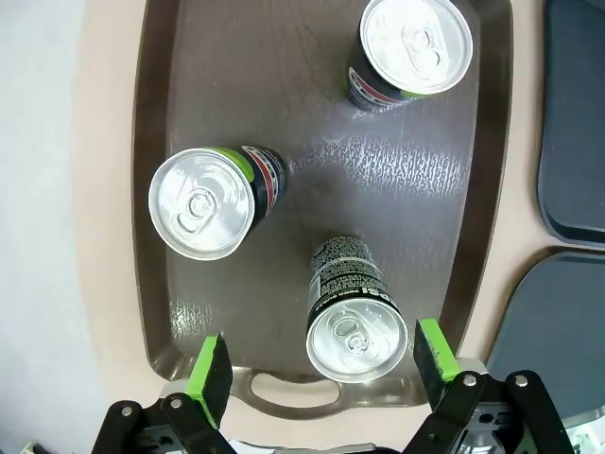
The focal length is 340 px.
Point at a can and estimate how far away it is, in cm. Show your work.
Position in the image: (211, 193)
Edges: (215, 146), (221, 258)
Apparent span = √((221 − 215)² + (258 − 146)²) = 112 px
Physical span ≈ 5.1 cm
Depth = focal length × physical span ÷ apparent span = 340 × 5.1 ÷ 112 = 15.5 cm
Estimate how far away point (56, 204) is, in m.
0.282
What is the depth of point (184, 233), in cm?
15.4
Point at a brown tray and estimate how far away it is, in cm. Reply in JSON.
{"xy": [250, 71], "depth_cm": 24.0}
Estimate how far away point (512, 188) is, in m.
0.256
